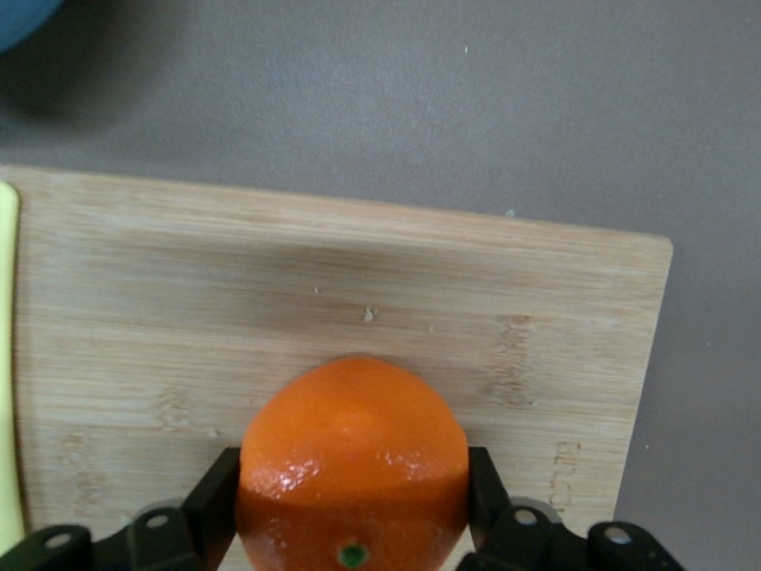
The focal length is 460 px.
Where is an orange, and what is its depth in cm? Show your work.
Location: (354, 452)
Endpoints: (240, 463), (467, 463)
Size in pixels = 467 - 240 = 227 px
True size ≈ 6.5 cm
Distance from the camera = focal length × true size / size in pixels = 460 × 6.5 / 227 = 13.2 cm
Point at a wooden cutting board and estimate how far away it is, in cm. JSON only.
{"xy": [175, 300], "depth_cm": 16.1}
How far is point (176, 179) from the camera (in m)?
0.167
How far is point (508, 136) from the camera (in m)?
0.173
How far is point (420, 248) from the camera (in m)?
0.164
